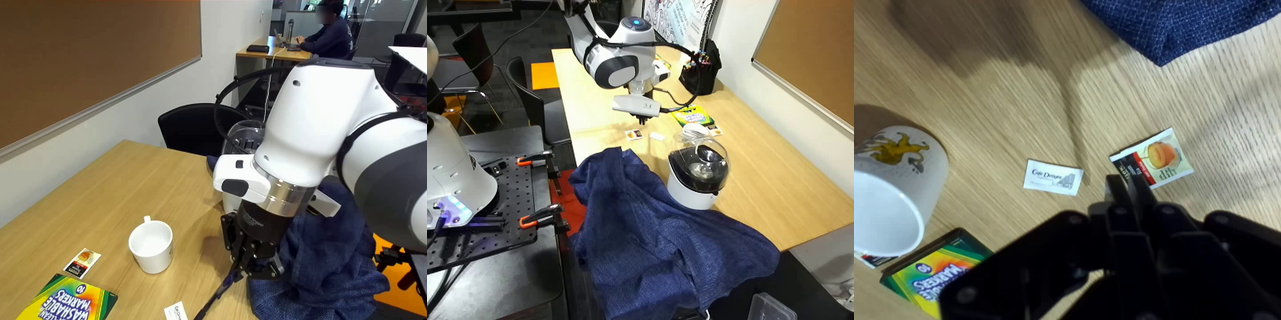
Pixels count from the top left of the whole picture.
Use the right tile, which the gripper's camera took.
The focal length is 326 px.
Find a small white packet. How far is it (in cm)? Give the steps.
Position in the image: (1053, 177)
Edge pixels: (1024, 173), (1080, 182)
Size in the image = √((1080 − 1024)² + (182 − 173)²) = 57 px
Actual size ≈ 5.8 cm
Depth = focal length × actual size ÷ size in the image = 326 × 5.8 ÷ 57 = 33.2 cm
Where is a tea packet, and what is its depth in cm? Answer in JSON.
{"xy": [1163, 156], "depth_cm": 30.9}
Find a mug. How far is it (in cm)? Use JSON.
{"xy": [895, 162], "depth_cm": 26.0}
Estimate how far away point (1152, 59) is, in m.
0.237
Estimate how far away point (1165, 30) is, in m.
0.223
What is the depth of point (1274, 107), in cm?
27.6
